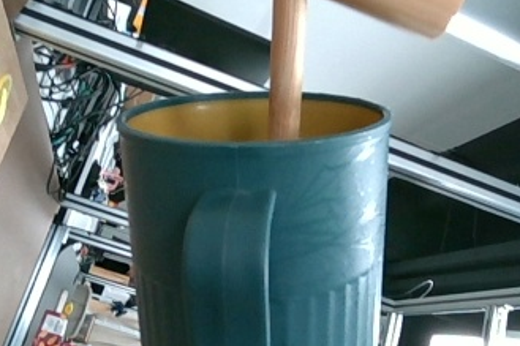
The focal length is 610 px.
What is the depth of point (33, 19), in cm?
76.2
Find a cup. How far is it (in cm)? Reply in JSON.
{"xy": [260, 231], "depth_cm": 12.4}
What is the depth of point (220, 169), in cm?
13.2
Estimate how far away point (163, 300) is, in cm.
14.8
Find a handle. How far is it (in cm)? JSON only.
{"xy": [231, 220], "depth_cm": 12.5}
